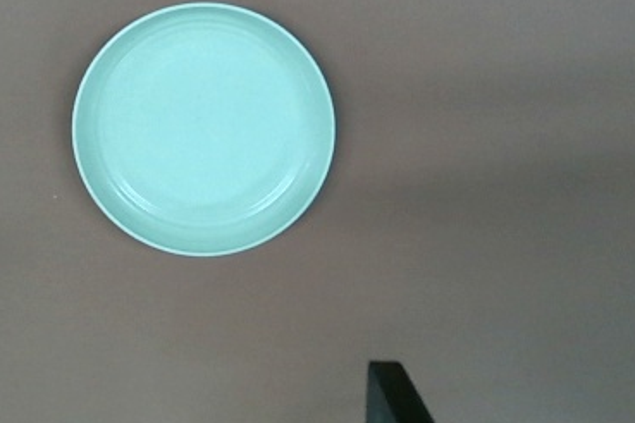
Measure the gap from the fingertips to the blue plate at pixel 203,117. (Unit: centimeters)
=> About 36.5 cm.
